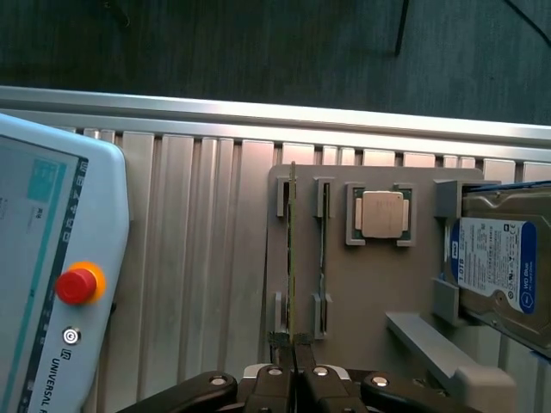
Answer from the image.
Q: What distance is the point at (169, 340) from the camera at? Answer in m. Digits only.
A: 0.337
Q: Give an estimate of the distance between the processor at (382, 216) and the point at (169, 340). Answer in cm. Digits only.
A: 24.1
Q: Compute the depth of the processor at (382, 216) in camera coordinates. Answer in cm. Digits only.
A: 31.1
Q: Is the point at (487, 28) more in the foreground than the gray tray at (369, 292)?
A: No.
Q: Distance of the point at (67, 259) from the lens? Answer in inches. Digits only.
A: 11.6
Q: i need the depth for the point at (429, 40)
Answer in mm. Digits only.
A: 1181
